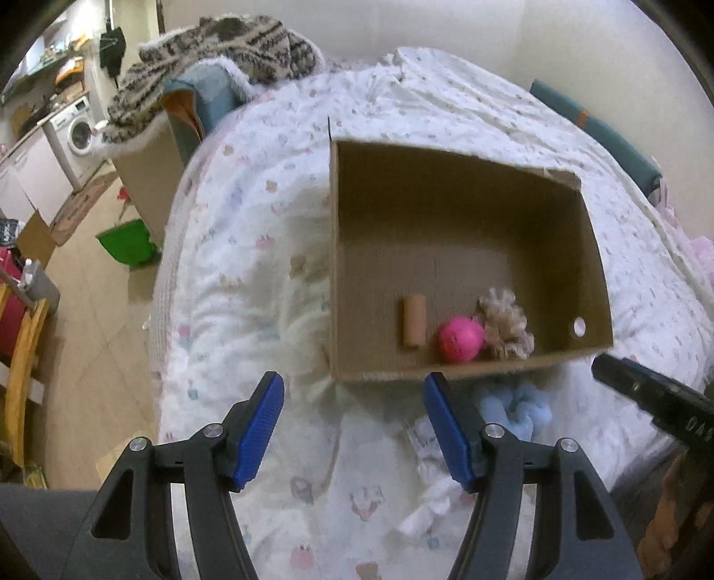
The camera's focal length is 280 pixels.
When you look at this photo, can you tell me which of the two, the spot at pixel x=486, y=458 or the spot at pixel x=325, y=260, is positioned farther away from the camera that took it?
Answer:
the spot at pixel x=325, y=260
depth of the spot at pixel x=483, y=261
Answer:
0.293 m
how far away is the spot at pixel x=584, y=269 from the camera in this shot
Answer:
0.227 m
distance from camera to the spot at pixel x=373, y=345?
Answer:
0.261 m
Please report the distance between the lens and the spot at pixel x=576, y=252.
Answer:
0.237 m
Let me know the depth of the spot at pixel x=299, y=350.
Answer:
0.250 m
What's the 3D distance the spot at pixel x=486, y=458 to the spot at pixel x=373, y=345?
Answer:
0.198 m
